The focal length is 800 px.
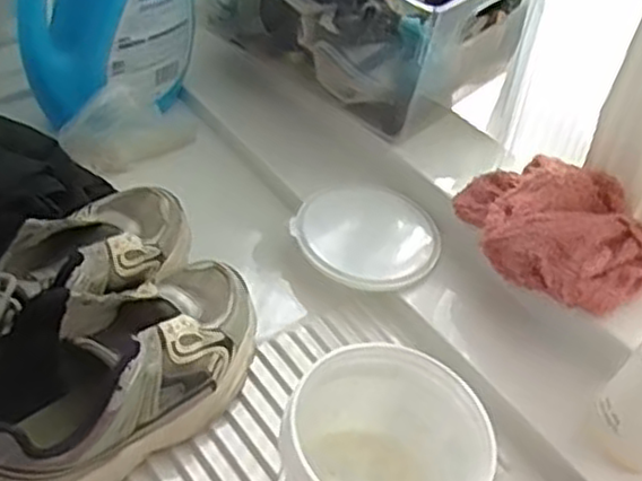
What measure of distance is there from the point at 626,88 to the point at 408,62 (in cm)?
17.9

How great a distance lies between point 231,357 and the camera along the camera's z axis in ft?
1.829

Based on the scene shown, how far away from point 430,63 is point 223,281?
274mm

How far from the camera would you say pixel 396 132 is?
2.410 feet

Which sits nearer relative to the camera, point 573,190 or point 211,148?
point 573,190

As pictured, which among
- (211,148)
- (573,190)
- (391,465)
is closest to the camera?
(391,465)

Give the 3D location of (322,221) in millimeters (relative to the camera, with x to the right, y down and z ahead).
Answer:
(1, -16, 704)

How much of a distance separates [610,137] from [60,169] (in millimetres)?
461

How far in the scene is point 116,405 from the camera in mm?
454

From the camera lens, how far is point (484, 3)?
70.4cm

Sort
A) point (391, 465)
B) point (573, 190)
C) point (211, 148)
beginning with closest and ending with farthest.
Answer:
point (391, 465), point (573, 190), point (211, 148)

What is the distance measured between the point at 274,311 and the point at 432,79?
254mm

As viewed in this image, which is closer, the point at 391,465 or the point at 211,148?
the point at 391,465

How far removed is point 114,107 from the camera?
724 millimetres

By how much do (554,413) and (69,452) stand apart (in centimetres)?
39.9

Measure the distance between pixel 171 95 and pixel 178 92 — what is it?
0.012 metres

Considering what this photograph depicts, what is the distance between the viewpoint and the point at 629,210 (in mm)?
691

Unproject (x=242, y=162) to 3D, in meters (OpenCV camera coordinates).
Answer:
(-0.083, -0.082, 0.836)

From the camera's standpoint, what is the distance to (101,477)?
48.6cm

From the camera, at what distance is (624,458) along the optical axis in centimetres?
57.7

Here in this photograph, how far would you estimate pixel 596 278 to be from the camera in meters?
0.613

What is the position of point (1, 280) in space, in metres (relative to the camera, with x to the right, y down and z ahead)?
(-0.209, 0.026, 0.515)
